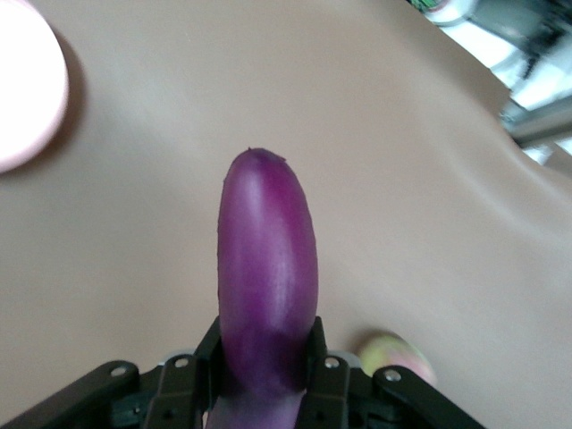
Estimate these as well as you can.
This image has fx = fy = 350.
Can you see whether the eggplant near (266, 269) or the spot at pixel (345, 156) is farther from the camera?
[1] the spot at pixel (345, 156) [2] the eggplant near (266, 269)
1
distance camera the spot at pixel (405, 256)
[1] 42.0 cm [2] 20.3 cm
1
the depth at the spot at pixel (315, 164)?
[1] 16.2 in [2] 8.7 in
1
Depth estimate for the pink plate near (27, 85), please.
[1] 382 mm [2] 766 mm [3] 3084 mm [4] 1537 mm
1
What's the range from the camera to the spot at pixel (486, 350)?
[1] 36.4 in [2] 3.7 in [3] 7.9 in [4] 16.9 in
4
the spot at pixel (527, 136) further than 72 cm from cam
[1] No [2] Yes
1
